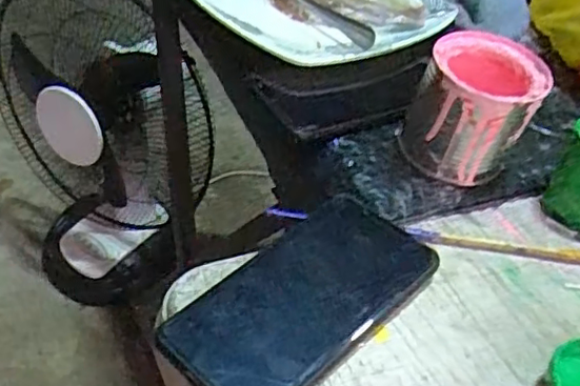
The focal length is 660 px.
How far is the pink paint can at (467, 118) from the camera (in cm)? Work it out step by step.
Edges: (505, 37), (445, 182)
Actual size ≈ 10.4 cm
Size in pixels = √((505 - 445)² + (182 - 37)²) = 157 px
Distance = focal length × actual size / size in pixels = 660 × 10.4 / 157 = 43.7 cm
